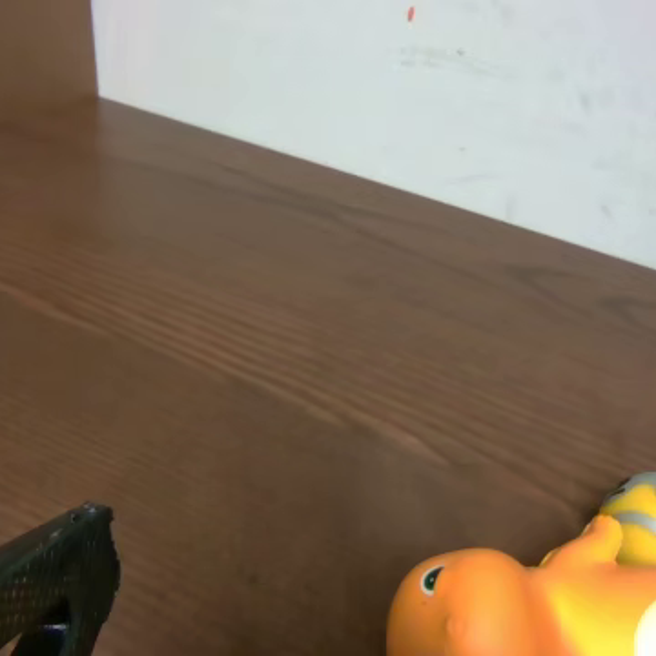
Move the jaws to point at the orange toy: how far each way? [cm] Right by 3.1 centimeters, down by 9.7 centimeters.
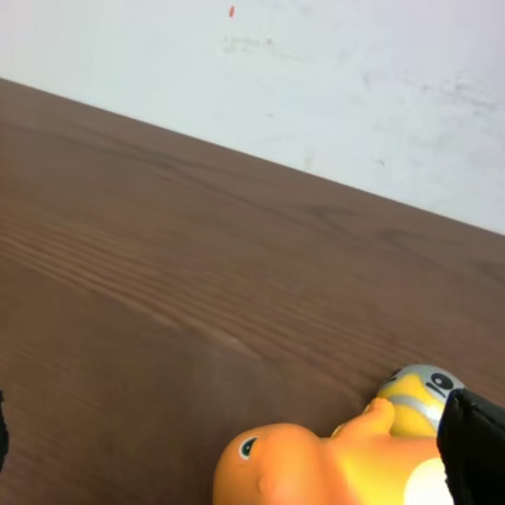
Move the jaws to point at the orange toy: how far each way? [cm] Right by 3.1 centimeters, down by 9.8 centimeters.
